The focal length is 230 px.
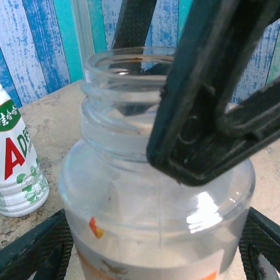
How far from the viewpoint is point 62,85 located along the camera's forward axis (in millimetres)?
726

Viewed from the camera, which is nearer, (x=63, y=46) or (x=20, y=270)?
(x=20, y=270)

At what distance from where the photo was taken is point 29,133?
48.6 cm

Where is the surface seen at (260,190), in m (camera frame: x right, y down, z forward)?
(0.176, 0.073, 0.320)

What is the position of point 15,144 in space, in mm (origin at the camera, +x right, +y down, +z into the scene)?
(-136, 5, 258)

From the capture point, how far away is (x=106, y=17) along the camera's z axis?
27.21 inches

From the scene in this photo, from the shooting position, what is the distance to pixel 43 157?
413 millimetres

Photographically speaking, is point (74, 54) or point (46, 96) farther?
point (74, 54)

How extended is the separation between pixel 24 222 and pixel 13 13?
0.50 meters

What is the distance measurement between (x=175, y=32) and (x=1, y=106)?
0.51 metres

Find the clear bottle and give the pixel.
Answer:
[141, 198]

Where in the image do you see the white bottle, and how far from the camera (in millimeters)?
(4, 157), 255 millimeters

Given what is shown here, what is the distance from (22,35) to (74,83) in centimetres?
19.3

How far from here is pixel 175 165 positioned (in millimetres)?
44

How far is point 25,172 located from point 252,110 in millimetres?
286

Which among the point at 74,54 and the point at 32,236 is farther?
the point at 74,54

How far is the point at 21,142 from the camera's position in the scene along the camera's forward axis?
0.873 feet

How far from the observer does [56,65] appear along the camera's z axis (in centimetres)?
69.4

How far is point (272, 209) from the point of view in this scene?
289 millimetres
